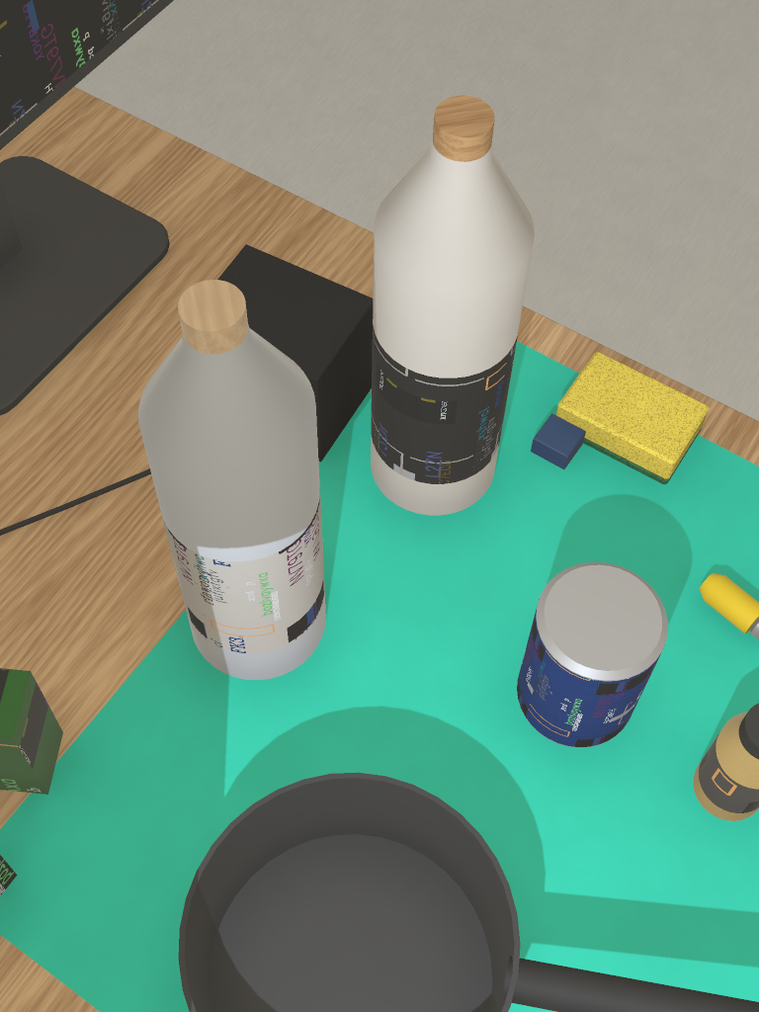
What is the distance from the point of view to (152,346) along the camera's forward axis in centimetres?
94.7

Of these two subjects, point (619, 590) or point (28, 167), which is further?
point (28, 167)

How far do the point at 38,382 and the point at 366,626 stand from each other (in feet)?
1.01

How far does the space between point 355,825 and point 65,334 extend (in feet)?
1.41

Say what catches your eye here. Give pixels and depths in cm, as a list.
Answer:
- sponge [632,417]: 88.3 cm

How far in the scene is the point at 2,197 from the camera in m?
0.93

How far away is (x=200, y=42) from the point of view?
98.31 inches

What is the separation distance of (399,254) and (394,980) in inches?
15.75

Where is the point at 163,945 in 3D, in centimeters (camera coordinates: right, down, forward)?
(-12.3, 24.9, 72.2)

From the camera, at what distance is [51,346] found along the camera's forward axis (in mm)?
933

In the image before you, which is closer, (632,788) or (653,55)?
(632,788)

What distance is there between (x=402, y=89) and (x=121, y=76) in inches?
21.29

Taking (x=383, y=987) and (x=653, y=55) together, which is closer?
(x=383, y=987)

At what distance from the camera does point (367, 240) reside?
100.5cm

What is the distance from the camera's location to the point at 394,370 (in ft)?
2.48

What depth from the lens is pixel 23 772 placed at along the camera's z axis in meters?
0.73

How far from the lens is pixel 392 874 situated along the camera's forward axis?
2.432 feet

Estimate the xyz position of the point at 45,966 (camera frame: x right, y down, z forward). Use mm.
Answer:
(-187, 259, 716)
